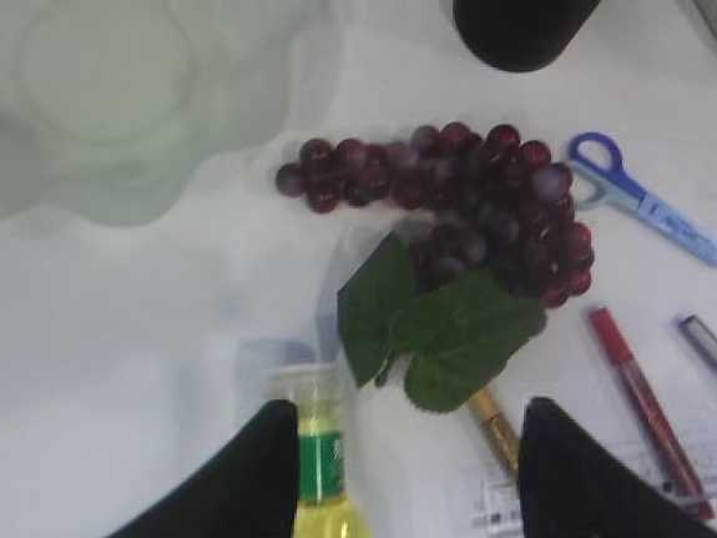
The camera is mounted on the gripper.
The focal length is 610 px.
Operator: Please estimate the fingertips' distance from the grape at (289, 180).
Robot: roughly 8.9 inches
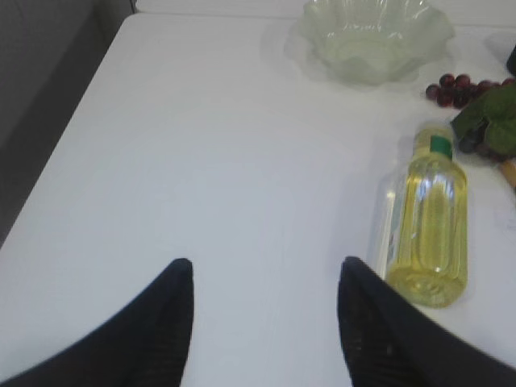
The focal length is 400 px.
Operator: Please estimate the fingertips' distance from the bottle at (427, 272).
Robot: roughly 10.3 inches
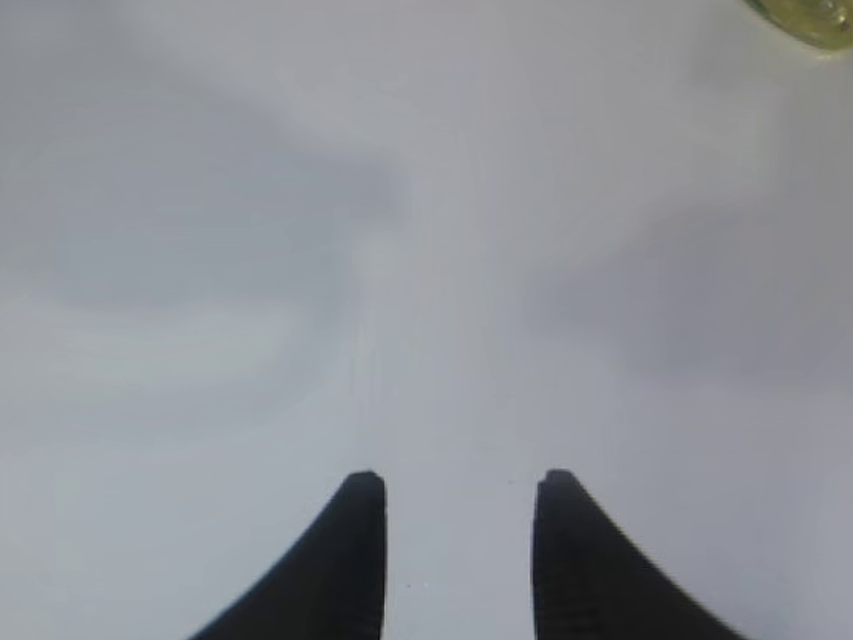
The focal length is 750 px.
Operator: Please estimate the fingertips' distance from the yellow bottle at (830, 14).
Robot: roughly 9.8 inches
